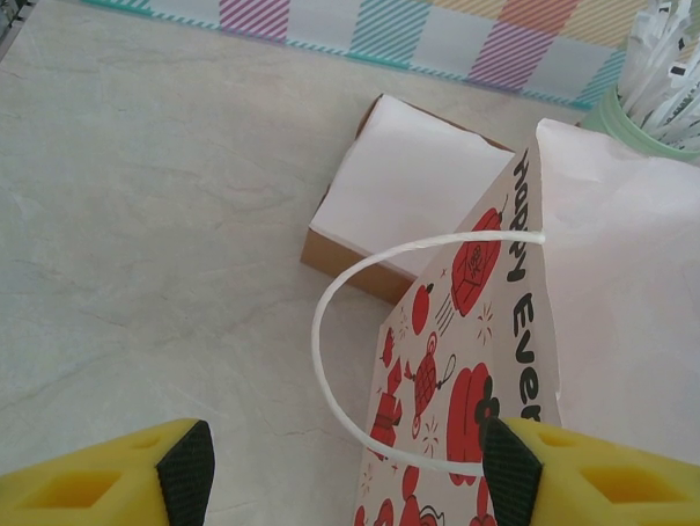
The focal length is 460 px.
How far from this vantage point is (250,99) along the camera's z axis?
1.756 ft

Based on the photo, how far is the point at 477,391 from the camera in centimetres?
20.9

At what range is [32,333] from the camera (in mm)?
359

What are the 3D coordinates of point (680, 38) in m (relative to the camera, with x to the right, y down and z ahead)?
(0.264, -0.179, 0.365)

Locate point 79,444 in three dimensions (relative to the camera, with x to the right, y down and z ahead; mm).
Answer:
(-200, 134, 329)

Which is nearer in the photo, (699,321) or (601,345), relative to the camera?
(699,321)

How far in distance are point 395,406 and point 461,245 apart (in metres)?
0.132

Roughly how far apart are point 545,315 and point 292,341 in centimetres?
27.9

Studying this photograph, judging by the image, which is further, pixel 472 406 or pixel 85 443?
pixel 85 443

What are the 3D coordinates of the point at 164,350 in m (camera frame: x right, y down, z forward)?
(-0.154, 0.073, 0.375)

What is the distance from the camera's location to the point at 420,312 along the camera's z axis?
320 mm

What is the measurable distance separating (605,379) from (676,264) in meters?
0.084

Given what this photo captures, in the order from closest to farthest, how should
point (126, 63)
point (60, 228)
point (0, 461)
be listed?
point (0, 461) < point (60, 228) < point (126, 63)

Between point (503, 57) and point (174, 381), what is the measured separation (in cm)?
58.6

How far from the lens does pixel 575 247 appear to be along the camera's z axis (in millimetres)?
255

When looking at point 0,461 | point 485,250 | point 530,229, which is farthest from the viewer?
point 0,461

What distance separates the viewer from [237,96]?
0.533 meters

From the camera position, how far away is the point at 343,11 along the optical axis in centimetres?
58.1

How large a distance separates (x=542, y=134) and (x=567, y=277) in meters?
0.101

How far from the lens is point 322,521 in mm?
340

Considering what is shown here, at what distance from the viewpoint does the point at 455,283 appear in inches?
10.59

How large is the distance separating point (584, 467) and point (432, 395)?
0.199m

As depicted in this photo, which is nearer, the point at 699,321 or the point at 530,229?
the point at 530,229
